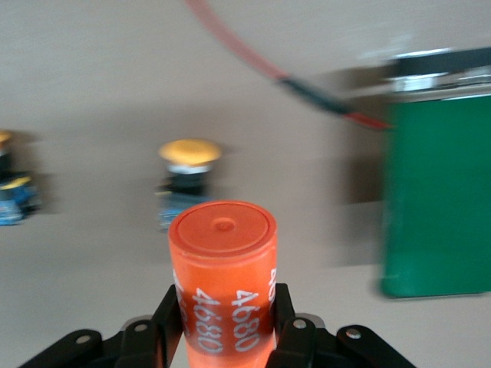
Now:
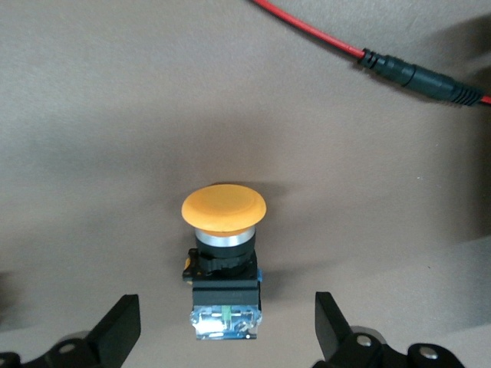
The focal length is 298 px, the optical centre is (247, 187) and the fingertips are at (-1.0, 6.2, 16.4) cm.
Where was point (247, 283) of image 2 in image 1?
[198, 198]
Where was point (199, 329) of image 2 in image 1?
[162, 222]
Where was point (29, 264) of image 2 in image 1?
[67, 171]
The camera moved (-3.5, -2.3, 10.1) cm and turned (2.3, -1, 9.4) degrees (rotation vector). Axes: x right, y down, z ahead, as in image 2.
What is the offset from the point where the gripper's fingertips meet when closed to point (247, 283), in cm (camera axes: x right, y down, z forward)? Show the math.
In image 1: (198, 198)
Lens distortion: small
Without the rotation = (198, 198) rotated by (-2.3, 1, -9.4) degrees = (207, 217)
Shift in y = 217 - 283 = -66 px
Pixels from centre = 217 - 187 = 30 px
Depth = (focal length * move down - pixels from centre * move ahead) / shift = (298 * (-2.3) - 30 * 10.1) / (-66) = (-685.4 - 303) / (-66) = -988.4 / (-66) = 15.0 cm
Right of the camera = (x - centre x) * depth / focal length = (247 - 247) * 15.0 / 298 = 0.0 cm
Down from the camera = (y - centre y) * depth / focal length = (283 - 187) * 15.0 / 298 = 4.8 cm
From the fingertips = (right, down, depth) - fingertips = (0.0, 4.8, 15.0) - (-1.0, 6.2, 16.4) = (1.0, -1.4, -1.4) cm
Would the fingertips close on that exact spot? maybe
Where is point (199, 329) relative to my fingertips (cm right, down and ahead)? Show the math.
In image 1: (162, 222)
Lens distortion: small
Without the rotation = (162, 222) rotated by (-2.3, 1, -9.4) degrees = (175, 247)
Shift in y = 247 - 329 = -82 px
Pixels from centre = 247 - 187 = 60 px
Depth = (focal length * move down - pixels from centre * move ahead) / shift = (298 * (-2.3) - 60 * 10.1) / (-82) = (-685.4 - 606) / (-82) = -1291.4 / (-82) = 15.7 cm
Right of the camera = (x - centre x) * depth / focal length = (199 - 247) * 15.7 / 298 = -2.5 cm
Down from the camera = (y - centre y) * depth / focal length = (329 - 187) * 15.7 / 298 = 7.5 cm
From the fingertips = (right, down, depth) - fingertips = (-2.5, 7.5, 15.7) - (-1.0, 6.2, 16.4) = (-1.5, 1.3, -0.7) cm
Would the fingertips close on that exact spot? maybe
